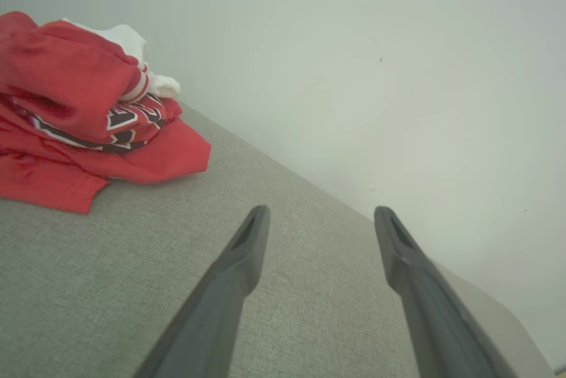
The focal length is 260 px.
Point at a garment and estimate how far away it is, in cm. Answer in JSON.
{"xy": [63, 109], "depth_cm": 16.1}
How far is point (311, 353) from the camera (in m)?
0.217
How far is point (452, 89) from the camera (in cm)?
56.3
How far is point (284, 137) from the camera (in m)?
0.618
